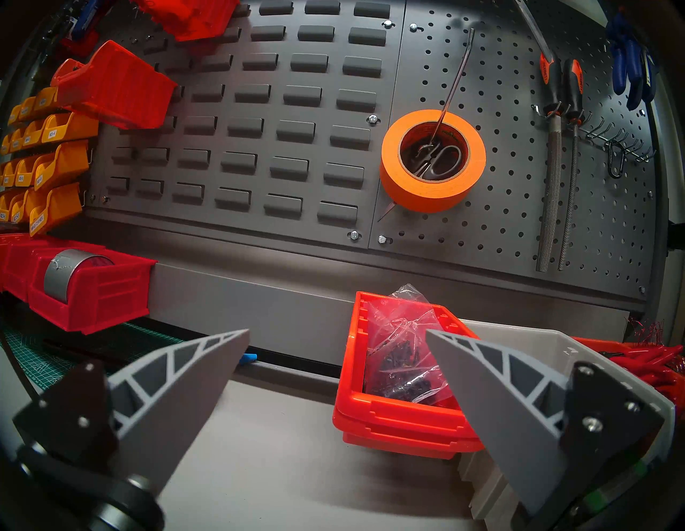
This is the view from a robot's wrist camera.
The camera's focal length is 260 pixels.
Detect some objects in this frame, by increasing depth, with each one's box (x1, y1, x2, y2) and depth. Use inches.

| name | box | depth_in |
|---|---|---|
| red plastic bin | [333, 292, 484, 459] | 6.1 |
| clear plastic bag | [364, 284, 452, 405] | 8.5 |
| red plastic bin | [28, 249, 156, 334] | 10.2 |
| orange tape roll | [380, 110, 486, 213] | 10.3 |

